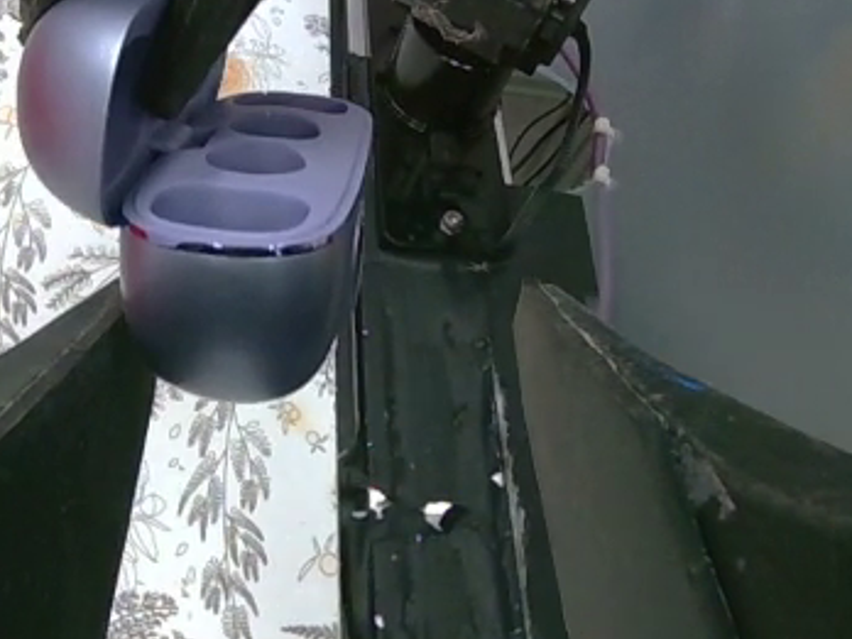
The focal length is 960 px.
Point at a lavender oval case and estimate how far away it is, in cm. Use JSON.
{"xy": [243, 219], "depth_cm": 11.4}
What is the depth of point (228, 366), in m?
0.111
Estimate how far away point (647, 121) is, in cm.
57.9
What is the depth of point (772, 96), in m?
0.620
